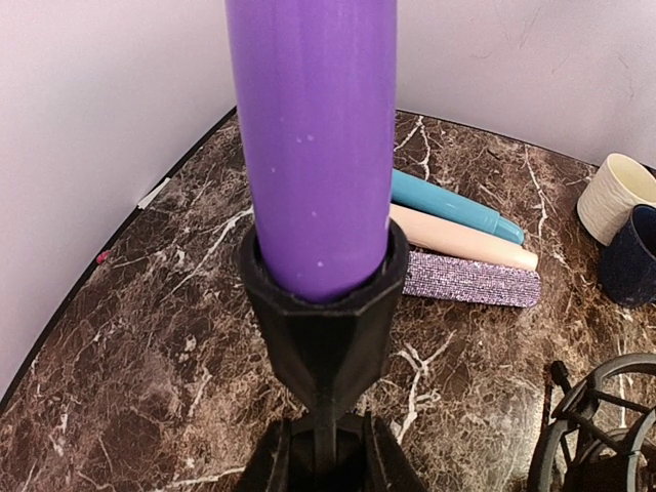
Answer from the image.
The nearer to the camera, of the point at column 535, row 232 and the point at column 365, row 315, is the point at column 365, row 315.
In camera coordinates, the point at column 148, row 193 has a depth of 46 cm.
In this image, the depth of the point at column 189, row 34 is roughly 43 cm.
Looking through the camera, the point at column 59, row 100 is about 28 cm away.
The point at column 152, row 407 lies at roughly 26 cm from the camera.
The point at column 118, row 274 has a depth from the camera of 36 cm.
